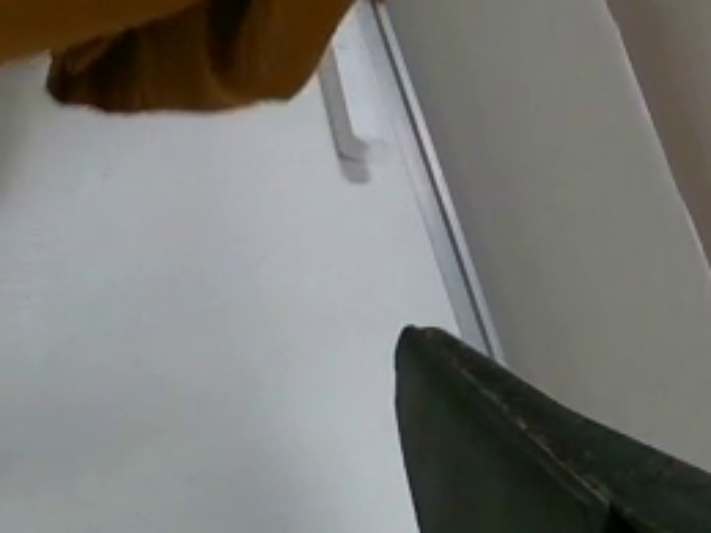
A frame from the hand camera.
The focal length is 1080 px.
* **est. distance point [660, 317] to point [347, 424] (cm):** 26.7
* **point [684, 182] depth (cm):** 88.4
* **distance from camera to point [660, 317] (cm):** 84.9
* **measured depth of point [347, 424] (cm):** 73.3
